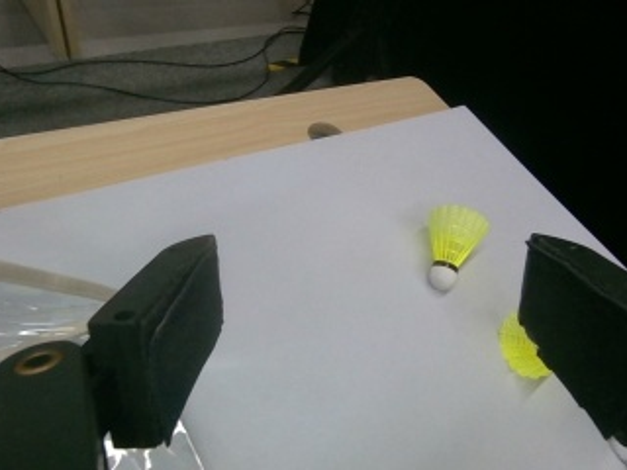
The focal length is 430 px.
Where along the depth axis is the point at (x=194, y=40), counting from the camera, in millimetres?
1696 mm.
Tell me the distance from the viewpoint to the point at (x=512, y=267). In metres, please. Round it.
0.47 m.
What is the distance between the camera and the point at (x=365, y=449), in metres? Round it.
0.32 m.
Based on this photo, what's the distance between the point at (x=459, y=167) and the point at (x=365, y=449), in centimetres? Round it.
38 cm.
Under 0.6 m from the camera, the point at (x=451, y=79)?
No.
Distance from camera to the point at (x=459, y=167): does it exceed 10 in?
Yes.
